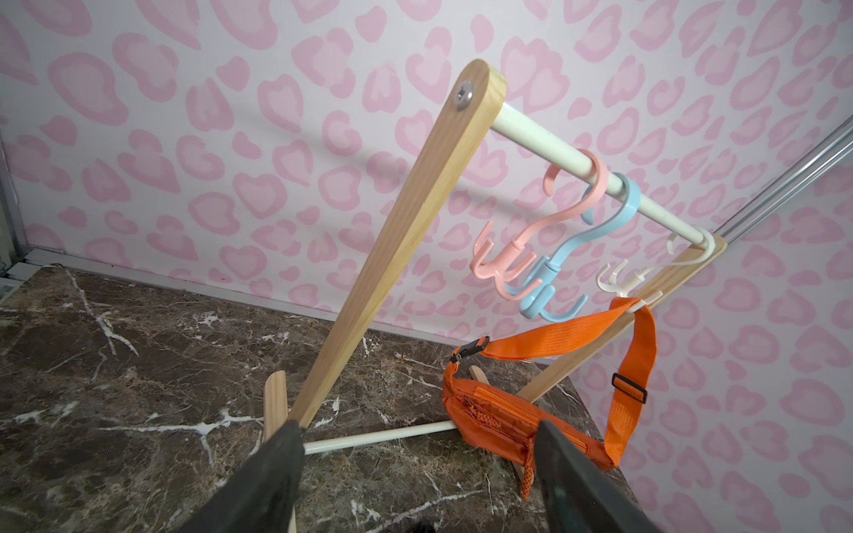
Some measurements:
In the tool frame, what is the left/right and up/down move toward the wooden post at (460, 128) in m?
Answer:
right: 0.021 meters and up: 0.078 meters
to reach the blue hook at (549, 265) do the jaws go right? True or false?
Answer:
true
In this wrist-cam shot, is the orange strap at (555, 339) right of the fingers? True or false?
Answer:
true
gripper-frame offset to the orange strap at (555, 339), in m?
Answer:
right: 0.189 meters, down: 0.180 meters and forward: 0.258 meters
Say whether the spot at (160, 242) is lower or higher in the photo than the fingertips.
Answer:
higher
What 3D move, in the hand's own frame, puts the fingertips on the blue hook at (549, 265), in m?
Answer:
right: 0.117 meters, down: 0.031 meters and forward: 0.173 meters
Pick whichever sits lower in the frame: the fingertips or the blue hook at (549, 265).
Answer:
the fingertips
